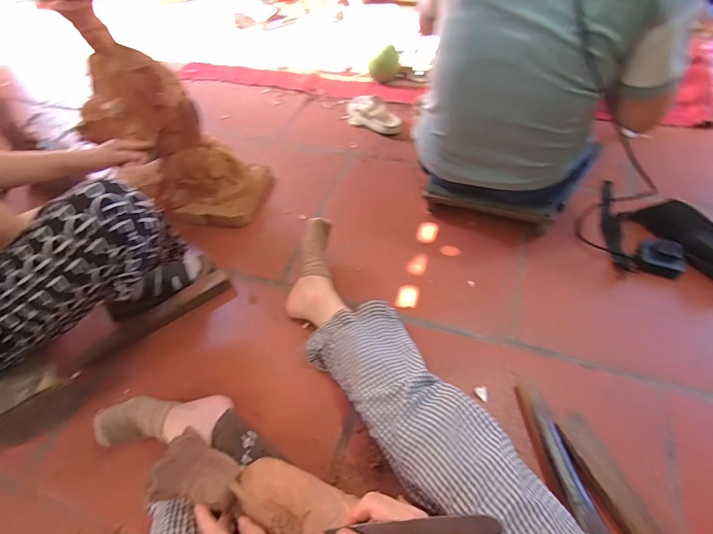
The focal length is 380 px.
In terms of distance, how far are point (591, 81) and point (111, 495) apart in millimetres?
1008

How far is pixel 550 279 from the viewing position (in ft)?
2.701

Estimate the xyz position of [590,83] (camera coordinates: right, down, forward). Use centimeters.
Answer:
(34.9, -27.4, 56.6)

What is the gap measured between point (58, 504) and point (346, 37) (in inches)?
68.41

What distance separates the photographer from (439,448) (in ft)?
1.663

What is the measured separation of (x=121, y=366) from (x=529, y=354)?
2.673 ft

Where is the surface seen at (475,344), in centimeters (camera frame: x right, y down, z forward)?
(23.8, 15.6, 75.7)

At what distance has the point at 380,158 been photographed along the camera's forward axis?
1.103m

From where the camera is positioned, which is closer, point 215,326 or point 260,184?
point 215,326

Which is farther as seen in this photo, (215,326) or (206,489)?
(215,326)

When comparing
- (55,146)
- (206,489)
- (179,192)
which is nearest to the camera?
(206,489)

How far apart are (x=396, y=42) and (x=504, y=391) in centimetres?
140.3

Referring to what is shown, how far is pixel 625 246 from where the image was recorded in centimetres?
86.6

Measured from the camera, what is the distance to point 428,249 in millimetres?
906

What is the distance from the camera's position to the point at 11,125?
3.407 feet

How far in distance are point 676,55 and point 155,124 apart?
1013mm

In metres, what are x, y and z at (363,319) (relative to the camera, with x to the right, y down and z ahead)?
(0.014, 0.099, 0.719)

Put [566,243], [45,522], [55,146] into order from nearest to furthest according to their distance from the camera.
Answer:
[45,522]
[566,243]
[55,146]

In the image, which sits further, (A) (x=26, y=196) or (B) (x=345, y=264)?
(A) (x=26, y=196)

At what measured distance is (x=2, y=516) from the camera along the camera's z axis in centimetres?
63.4

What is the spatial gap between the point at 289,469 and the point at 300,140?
3.277ft

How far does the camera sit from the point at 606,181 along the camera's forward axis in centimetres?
101.4

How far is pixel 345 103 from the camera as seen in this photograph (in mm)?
1290
